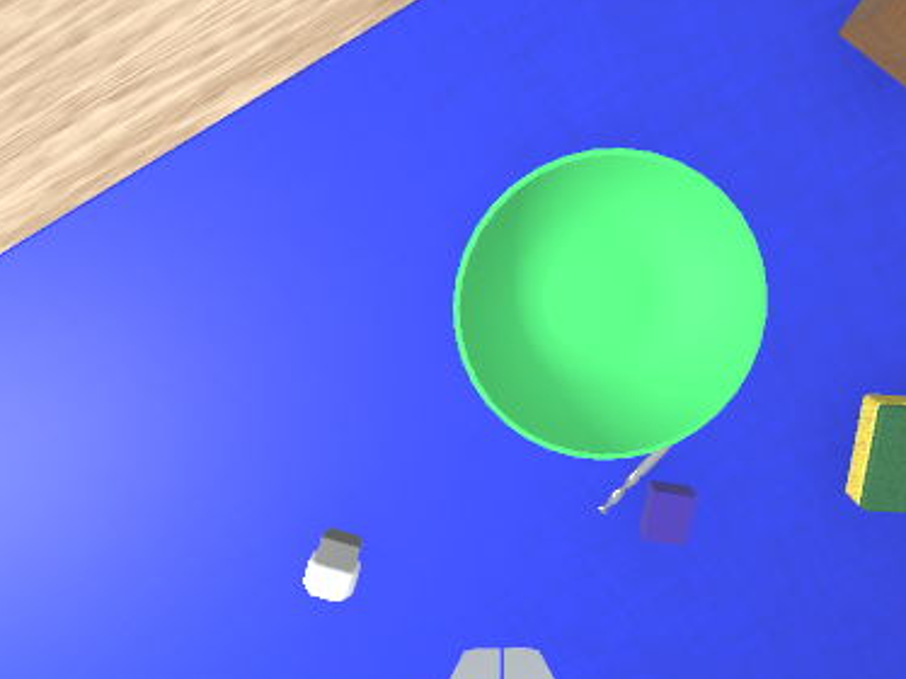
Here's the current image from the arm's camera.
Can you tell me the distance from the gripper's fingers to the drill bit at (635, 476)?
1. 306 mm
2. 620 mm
1.
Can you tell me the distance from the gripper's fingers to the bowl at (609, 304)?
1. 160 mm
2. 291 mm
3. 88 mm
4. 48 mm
2.
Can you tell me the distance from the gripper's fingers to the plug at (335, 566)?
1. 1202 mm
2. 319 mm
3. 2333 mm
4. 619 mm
2.
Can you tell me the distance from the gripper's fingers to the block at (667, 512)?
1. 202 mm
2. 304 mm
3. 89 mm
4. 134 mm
2.
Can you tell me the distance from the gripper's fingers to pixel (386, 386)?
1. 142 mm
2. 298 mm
2.
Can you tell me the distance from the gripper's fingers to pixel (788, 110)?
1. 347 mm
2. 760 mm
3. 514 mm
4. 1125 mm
1.
